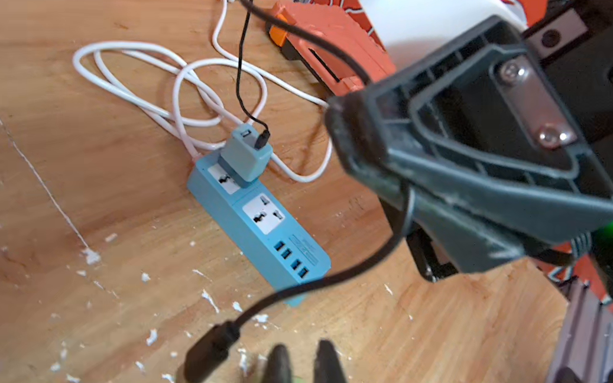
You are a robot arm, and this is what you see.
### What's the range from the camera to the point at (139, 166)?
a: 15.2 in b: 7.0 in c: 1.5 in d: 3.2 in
a: 15.2 in

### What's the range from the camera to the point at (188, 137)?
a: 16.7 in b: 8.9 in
a: 16.7 in

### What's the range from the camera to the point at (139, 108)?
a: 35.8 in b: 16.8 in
b: 16.8 in

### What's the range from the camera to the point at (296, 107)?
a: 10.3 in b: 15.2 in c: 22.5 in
c: 22.5 in

